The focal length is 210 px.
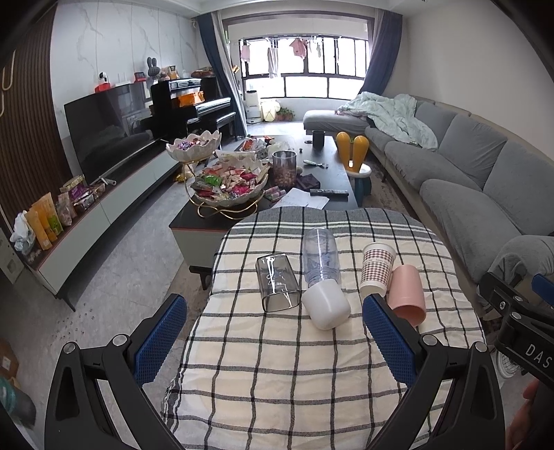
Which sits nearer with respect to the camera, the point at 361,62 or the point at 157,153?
the point at 157,153

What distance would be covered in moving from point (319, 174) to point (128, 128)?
1970 millimetres

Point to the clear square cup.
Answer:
[277, 281]

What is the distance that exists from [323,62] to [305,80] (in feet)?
1.934

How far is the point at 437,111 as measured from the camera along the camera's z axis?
1460 mm

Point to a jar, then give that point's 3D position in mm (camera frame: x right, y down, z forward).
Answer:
(284,167), at (37, -271, 828)

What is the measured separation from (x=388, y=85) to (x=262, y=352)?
3.655 metres

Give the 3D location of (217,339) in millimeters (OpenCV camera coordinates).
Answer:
(-97, 177, 321)

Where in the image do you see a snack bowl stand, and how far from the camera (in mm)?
(225, 180), 740 mm

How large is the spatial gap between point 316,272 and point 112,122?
7.126 feet

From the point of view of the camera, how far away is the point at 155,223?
1459 mm

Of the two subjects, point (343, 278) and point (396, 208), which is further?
point (396, 208)

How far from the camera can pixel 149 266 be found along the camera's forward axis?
3.663 ft

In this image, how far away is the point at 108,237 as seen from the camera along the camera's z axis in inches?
46.21

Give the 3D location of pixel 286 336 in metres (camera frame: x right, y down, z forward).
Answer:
(0.018, 0.169, 0.324)

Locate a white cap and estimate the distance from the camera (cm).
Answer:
(327, 304), 30.8 cm

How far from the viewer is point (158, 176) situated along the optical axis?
1700 mm

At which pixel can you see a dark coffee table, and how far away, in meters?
(331,172), 1.002 meters

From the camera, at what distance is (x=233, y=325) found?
1.121ft

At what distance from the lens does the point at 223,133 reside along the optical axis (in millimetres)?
2814

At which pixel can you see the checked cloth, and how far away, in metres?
(277, 362), 0.289 metres

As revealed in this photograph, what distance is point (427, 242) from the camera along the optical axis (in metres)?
0.461

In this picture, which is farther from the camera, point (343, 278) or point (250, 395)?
point (343, 278)
